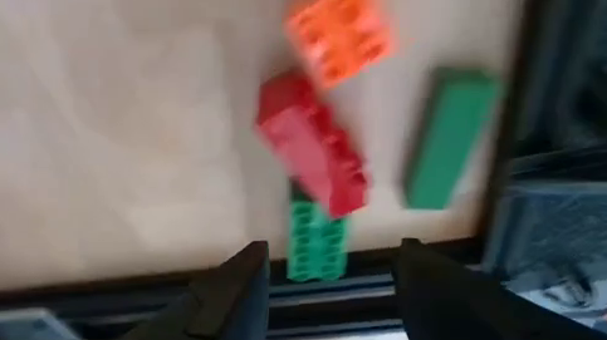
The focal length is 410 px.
dist the short green block @ (316,239) to the orange block @ (341,29) = 0.116 metres.
the short green block @ (316,239) depth = 0.223 metres.
less depth (the red block @ (312,157) vs the orange block @ (341,29)) = The orange block.
the spot at (49,249) vs the long green bar @ (445,137) nearer = The long green bar @ (445,137).
the spot at (490,89) depth value = 0.172 metres.
camera-to-spot at (399,118) distance = 0.196 metres.
the spot at (445,170) camera range = 0.199 metres.
